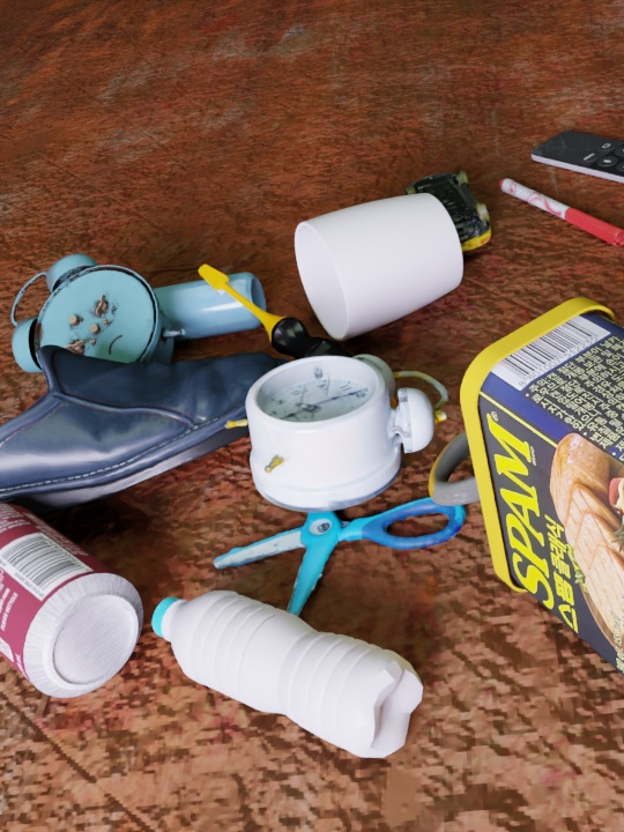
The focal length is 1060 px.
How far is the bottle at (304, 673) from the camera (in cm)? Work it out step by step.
Opposite edges: (157, 604), (409, 719)
Actual size across the line of sight ≈ 12.3 cm
Apparent size = √((409 - 157)² + (719 - 604)²) = 277 px
Depth = focal length · actual size / apparent size = 1060 · 12.3 / 277 = 47.1 cm
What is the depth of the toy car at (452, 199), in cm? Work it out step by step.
Opposite edges: (422, 177), (487, 243)
Actual size across the line of sight ≈ 6.8 cm
Apparent size = √((487 - 422)² + (243 - 177)²) = 93 px
Depth = focal length · actual size / apparent size = 1060 · 6.8 / 93 = 77.5 cm
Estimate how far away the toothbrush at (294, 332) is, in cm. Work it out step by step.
Opposite edges: (201, 275), (394, 383)
Actual size across the line of sight ≈ 14.0 cm
Apparent size = √((394 - 201)² + (383 - 275)²) = 221 px
Depth = focal length · actual size / apparent size = 1060 · 14.0 / 221 = 67.1 cm
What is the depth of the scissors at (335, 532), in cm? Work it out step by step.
Opposite edges: (214, 563), (464, 508)
Actual size across the line of sight ≈ 13.5 cm
Apparent size = √((464 - 214)² + (563 - 508)²) = 256 px
Depth = focal length · actual size / apparent size = 1060 · 13.5 / 256 = 55.9 cm
